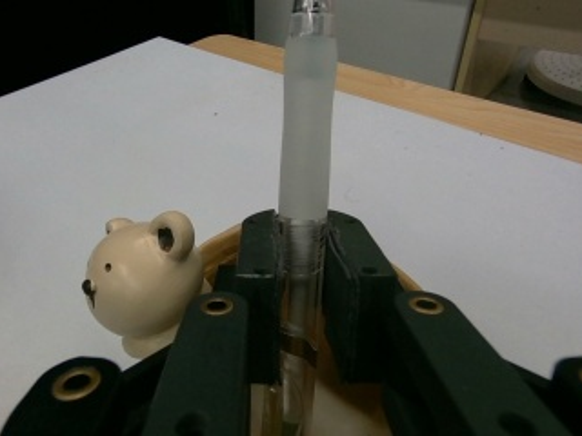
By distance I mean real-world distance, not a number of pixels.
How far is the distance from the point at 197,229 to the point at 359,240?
16.1 centimetres

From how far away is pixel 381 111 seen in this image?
327mm

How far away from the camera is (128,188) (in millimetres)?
266

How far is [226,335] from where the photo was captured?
0.061 meters

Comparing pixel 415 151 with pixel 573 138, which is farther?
pixel 573 138

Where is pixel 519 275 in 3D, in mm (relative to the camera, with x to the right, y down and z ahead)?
(111, 28, 201)

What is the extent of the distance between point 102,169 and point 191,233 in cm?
23.8

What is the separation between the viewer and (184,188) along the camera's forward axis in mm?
263

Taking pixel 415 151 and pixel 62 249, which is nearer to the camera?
pixel 62 249

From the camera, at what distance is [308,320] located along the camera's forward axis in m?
0.089

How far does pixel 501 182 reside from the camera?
254 mm

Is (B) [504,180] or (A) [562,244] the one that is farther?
(B) [504,180]

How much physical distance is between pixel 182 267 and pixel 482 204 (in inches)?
8.23

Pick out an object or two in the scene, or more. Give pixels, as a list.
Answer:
- pen (304, 137)

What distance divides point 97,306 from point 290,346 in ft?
0.138

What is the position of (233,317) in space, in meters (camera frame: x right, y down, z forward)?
(-0.010, 0.017, 0.066)

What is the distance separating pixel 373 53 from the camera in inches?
56.82

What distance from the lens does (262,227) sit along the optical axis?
92 millimetres
